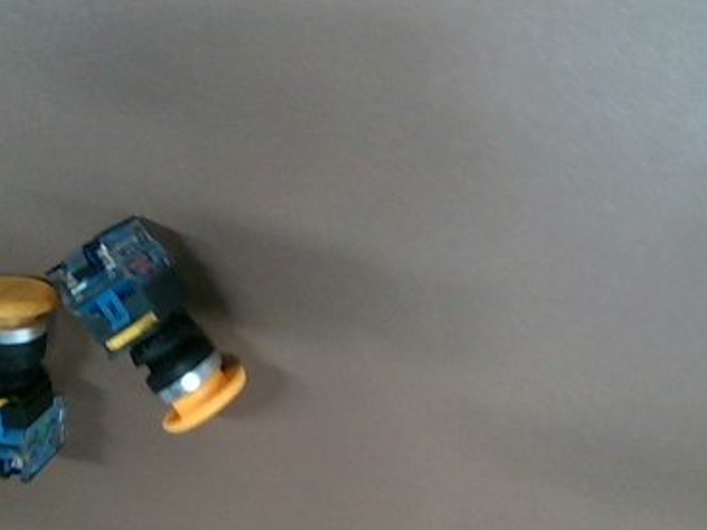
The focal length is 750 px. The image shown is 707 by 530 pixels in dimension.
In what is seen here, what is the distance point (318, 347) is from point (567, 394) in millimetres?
100

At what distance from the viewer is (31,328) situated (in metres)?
0.288

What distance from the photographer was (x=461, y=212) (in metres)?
0.282

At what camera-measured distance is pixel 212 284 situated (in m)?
0.300

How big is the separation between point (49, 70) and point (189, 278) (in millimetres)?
97

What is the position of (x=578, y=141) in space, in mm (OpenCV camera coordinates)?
(80, -44, 270)

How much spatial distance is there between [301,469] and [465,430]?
72mm

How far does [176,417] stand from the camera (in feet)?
0.953

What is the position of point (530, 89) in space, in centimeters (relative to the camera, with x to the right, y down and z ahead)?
(6.2, -6.2, 26.8)

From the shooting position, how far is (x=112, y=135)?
11.35 inches

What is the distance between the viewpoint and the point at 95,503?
0.336 metres

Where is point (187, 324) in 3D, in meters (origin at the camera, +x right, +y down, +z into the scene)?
(-0.064, 0.023, 0.286)

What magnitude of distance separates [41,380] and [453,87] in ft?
0.666

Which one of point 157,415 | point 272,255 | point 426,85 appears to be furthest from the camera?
point 157,415

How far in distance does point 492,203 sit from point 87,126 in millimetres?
158

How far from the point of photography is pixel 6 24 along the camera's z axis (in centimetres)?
28.1

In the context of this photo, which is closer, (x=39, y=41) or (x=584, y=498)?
(x=39, y=41)

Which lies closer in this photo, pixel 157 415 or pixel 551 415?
pixel 551 415

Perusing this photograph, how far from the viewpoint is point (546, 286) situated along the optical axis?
286 mm

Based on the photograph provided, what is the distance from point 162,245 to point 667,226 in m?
0.192

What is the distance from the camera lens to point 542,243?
0.282 metres

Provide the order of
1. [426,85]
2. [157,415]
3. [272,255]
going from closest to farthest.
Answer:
[426,85]
[272,255]
[157,415]

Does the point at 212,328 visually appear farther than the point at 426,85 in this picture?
Yes
